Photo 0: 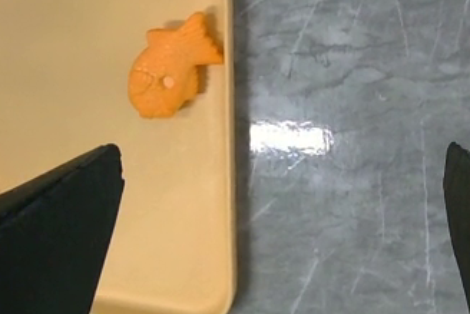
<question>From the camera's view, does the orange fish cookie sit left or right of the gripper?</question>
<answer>Left</answer>
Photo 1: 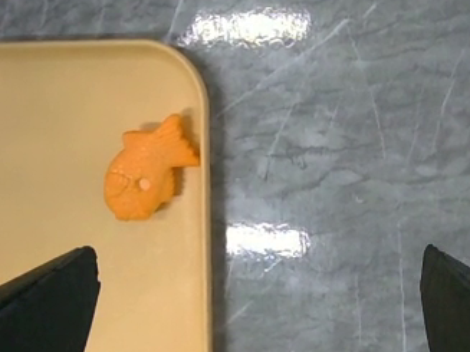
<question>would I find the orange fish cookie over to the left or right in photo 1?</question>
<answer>Left</answer>
